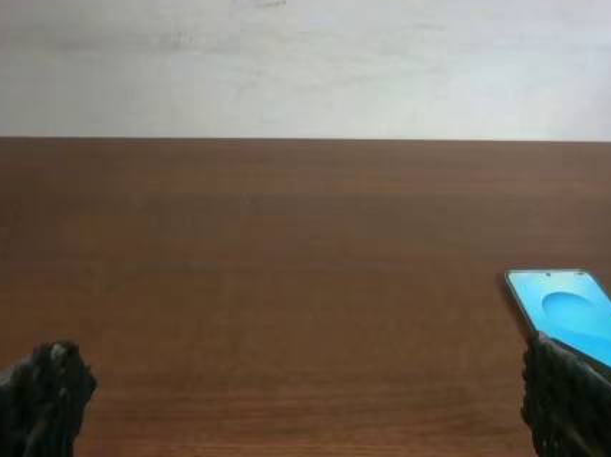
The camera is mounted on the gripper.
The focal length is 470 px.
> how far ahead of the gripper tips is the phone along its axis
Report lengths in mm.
199 millimeters
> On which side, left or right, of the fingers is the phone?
Right
